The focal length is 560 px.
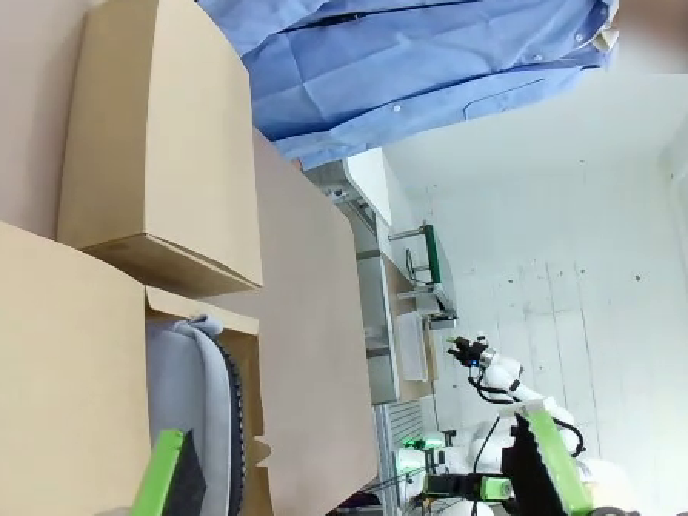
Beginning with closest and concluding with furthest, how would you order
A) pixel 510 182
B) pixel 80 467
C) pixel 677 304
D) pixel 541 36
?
pixel 80 467, pixel 541 36, pixel 677 304, pixel 510 182

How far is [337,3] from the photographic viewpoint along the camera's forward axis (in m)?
0.734

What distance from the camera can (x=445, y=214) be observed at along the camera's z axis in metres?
3.708

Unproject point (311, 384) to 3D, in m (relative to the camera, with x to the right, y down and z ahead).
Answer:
(-0.051, 0.200, 0.869)

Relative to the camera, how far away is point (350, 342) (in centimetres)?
111.0

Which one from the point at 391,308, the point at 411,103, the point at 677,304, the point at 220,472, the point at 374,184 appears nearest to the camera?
the point at 220,472

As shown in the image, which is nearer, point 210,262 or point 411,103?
point 210,262

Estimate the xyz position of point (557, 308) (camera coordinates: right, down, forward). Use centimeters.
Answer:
(136.0, 31.0, 336.1)

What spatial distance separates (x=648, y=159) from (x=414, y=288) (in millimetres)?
2205

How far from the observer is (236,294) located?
67.2 centimetres

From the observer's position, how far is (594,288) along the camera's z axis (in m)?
3.336

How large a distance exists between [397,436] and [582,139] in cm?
229.1

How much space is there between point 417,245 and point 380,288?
0.461m

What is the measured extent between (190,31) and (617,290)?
11.297 ft

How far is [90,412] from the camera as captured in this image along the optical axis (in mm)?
254

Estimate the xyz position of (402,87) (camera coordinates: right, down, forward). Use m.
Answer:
(0.089, -0.259, 0.817)

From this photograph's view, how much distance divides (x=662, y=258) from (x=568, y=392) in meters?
1.096

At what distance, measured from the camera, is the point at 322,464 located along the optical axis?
855mm

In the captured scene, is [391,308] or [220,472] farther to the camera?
[391,308]

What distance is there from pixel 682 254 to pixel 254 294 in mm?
3459

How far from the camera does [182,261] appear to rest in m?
0.412

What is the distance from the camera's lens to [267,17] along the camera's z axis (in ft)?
2.313

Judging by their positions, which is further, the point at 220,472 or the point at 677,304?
the point at 677,304
